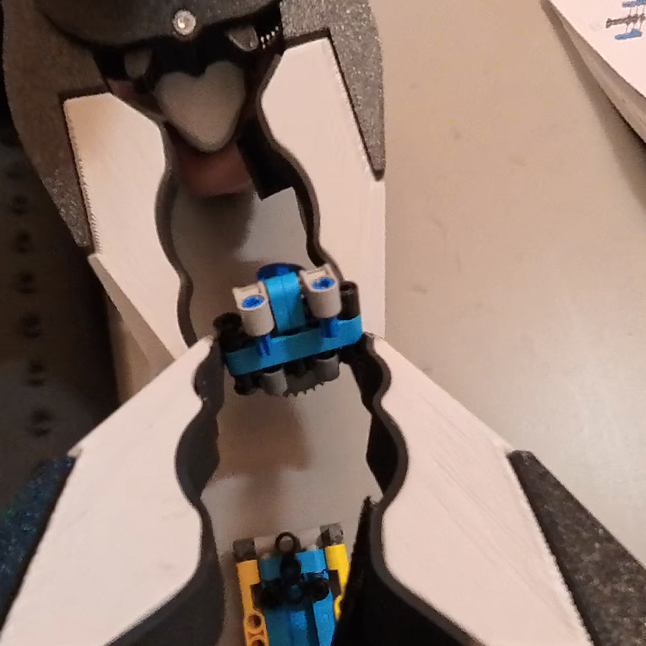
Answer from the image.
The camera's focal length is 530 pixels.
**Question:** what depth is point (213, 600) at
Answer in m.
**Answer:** 0.068 m.

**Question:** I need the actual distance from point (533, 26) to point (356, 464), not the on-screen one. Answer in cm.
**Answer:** 25.7 cm.

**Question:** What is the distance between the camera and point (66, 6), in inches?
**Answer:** 5.7 in.

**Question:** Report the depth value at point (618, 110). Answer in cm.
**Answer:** 28.0 cm.

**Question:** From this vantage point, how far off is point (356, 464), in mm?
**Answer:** 204 mm.

